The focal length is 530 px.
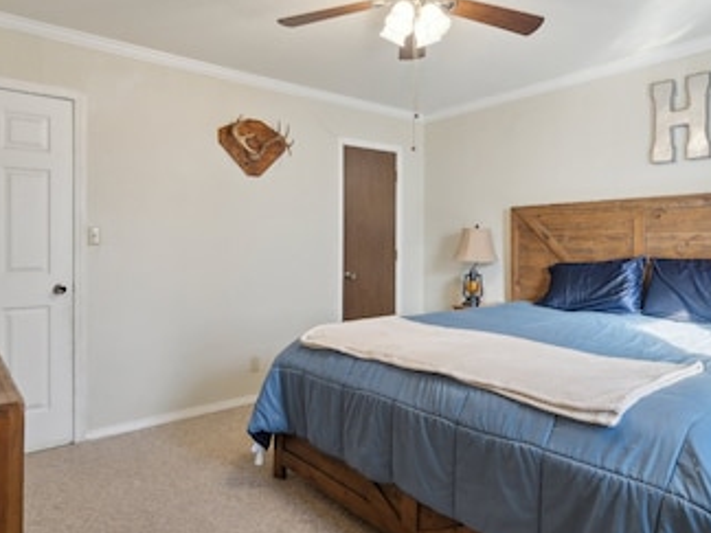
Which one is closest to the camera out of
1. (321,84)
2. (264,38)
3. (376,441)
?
(376,441)

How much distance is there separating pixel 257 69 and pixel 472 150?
191cm

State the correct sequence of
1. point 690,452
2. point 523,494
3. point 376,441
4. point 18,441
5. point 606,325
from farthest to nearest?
point 606,325
point 376,441
point 523,494
point 690,452
point 18,441

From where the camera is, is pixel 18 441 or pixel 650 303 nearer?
pixel 18 441

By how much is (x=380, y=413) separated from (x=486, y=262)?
2442 mm

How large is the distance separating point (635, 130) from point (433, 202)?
1.97 m

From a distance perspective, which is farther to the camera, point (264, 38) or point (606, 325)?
point (264, 38)

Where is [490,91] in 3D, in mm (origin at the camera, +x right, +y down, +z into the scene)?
(1132, -1441, 4176)

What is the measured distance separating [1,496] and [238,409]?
10.4 feet

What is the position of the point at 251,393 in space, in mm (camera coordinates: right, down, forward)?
(-742, 951, 4130)

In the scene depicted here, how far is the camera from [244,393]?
410 cm

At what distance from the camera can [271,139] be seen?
4.06 meters

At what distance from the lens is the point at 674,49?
310cm

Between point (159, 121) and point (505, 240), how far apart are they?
2.73 m

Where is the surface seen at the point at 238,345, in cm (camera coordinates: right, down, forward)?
(-83, 58, 407)

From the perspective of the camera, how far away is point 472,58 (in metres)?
3.45

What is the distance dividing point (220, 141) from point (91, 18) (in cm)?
105

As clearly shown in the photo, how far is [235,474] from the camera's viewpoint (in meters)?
2.88

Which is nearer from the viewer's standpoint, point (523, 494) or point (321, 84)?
point (523, 494)

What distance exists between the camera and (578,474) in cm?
139

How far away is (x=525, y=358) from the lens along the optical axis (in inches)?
75.5

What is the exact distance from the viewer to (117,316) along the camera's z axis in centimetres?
358

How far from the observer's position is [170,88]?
12.0ft
